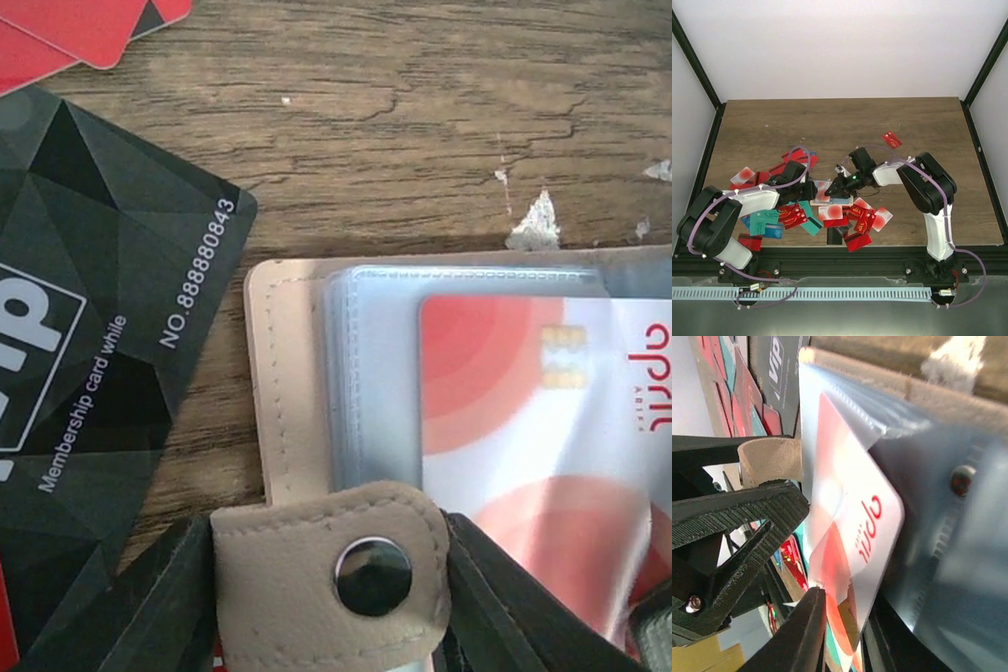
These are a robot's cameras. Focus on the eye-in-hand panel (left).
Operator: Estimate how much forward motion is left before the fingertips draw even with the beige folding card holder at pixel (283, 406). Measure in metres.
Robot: 0.014 m
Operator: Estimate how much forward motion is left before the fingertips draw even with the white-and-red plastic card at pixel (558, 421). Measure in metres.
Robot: 0.021 m
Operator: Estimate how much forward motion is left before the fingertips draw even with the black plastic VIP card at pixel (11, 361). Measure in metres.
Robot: 0.007 m
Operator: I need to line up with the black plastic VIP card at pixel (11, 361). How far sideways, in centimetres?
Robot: Left 4.7 cm
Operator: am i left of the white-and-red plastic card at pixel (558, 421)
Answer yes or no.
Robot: Yes
